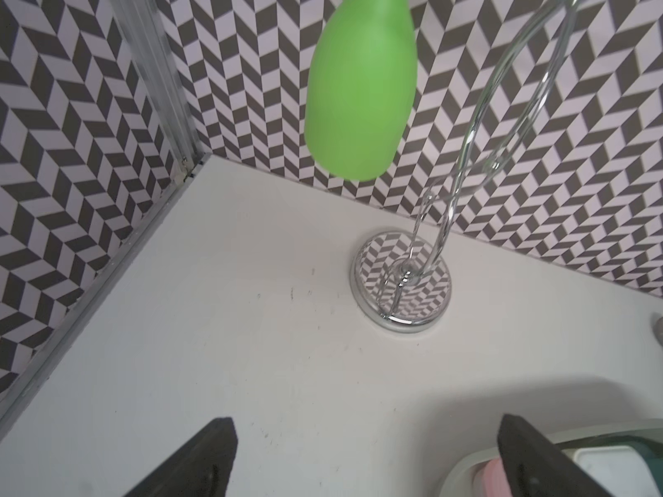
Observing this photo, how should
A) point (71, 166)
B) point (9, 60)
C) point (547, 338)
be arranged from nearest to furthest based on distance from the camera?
point (9, 60) → point (71, 166) → point (547, 338)

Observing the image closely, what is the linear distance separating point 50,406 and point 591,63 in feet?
2.092

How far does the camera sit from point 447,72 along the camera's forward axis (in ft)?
1.038

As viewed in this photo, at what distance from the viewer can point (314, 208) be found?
1.526 feet

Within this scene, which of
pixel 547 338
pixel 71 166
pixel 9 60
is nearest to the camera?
pixel 9 60

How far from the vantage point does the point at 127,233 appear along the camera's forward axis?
440 millimetres

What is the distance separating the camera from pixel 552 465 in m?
0.062

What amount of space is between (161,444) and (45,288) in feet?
0.781

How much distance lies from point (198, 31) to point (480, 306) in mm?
520

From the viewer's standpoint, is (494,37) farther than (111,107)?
No

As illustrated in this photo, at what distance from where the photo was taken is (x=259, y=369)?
1.053ft

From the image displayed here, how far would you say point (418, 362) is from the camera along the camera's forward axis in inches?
14.09

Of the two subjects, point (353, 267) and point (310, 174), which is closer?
point (353, 267)

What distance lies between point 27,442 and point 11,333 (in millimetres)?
123

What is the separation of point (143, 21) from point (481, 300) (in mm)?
574

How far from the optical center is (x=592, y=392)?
1.245 feet

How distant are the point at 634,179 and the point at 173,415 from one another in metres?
0.629

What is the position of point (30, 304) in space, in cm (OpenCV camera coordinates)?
(-35.2, 6.1, 33.1)

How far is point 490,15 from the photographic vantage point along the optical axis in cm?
27.2

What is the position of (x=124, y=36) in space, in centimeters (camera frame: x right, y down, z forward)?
(-25.4, -24.4, 35.0)

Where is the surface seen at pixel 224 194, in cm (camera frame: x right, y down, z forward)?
(-16.8, -8.0, 44.6)

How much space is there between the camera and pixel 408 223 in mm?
484

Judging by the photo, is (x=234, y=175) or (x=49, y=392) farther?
(x=234, y=175)
